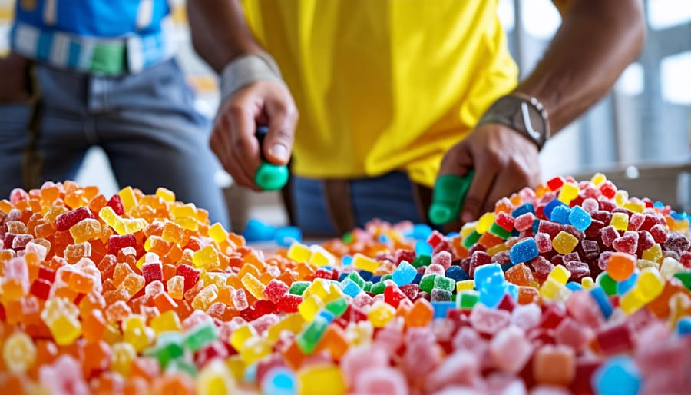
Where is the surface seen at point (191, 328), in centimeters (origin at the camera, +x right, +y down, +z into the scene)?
(-8, 7, 31)

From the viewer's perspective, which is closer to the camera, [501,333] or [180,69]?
[501,333]

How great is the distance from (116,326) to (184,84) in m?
0.96

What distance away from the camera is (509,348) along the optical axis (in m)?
0.23

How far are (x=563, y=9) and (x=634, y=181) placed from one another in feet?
1.91

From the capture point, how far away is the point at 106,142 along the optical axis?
108 cm

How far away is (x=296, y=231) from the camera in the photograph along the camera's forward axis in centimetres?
99

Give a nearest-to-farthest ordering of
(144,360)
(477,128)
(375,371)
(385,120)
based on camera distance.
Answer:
(375,371), (144,360), (477,128), (385,120)

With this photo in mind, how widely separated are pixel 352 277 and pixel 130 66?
82 centimetres

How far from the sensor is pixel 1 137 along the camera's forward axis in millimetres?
1088

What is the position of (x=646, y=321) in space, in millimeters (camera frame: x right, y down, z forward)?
(134, 55, 264)

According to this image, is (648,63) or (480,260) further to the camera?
(648,63)

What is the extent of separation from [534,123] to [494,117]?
0.05 metres

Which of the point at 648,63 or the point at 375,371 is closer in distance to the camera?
the point at 375,371

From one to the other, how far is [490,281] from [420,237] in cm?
43

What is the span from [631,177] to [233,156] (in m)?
0.95

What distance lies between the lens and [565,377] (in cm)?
22

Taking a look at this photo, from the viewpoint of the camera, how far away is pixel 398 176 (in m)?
0.96

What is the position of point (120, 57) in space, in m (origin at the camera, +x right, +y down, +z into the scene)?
(-0.41, -0.26, 1.08)

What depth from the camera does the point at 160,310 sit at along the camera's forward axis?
34cm

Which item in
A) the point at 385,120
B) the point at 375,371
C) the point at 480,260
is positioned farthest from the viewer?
the point at 385,120

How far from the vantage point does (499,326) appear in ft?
0.88

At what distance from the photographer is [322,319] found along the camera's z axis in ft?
0.95
